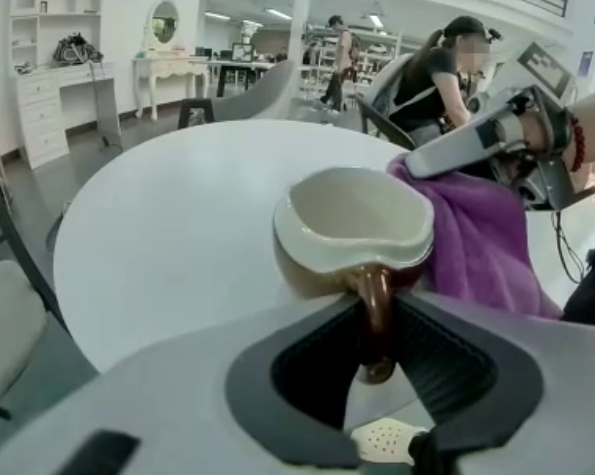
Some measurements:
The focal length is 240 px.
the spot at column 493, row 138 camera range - 12.7 centimeters
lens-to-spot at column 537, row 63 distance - 10.0 centimeters
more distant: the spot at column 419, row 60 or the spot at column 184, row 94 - the spot at column 184, row 94
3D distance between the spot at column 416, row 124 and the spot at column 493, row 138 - 85.1 centimeters
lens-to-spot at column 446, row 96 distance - 62.2 centimeters
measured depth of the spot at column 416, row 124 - 80.9 centimeters
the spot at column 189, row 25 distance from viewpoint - 260.0 centimeters
